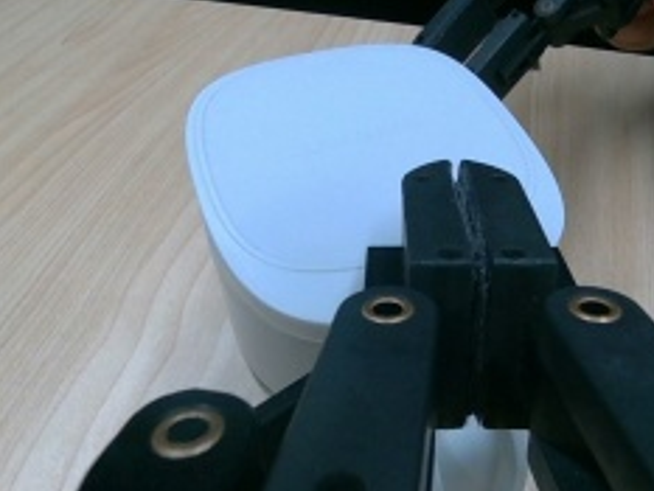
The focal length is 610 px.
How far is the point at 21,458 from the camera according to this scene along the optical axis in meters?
0.216

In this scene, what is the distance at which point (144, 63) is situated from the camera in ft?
1.284

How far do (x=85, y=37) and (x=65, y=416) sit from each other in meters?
0.280

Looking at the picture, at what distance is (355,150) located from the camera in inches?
5.46

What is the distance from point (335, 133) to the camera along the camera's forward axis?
0.469 ft

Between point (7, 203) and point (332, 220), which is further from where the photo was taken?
point (7, 203)

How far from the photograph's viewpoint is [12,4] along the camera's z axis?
1.479ft

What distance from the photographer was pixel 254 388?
22.7cm

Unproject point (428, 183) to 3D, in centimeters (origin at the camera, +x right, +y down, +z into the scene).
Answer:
(1.9, -1.1, 11.0)

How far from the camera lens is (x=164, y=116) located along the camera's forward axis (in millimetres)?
353

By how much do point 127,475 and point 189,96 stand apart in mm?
330

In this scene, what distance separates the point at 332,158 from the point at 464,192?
38 mm

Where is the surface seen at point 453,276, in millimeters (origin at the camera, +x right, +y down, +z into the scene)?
(18, 4, 84)

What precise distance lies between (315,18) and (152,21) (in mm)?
110

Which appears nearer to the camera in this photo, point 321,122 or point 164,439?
point 164,439

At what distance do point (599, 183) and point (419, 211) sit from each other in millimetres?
232

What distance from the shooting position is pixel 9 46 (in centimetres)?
40.9

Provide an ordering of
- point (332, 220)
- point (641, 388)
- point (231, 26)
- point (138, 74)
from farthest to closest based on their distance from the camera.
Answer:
1. point (231, 26)
2. point (138, 74)
3. point (332, 220)
4. point (641, 388)

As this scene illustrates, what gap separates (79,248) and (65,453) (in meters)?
0.097

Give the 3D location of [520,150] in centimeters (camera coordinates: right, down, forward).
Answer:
(4.5, -2.2, 13.6)

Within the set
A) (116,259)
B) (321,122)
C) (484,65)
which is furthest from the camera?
(116,259)

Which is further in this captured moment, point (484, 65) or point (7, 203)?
point (7, 203)

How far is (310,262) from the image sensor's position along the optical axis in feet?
0.376
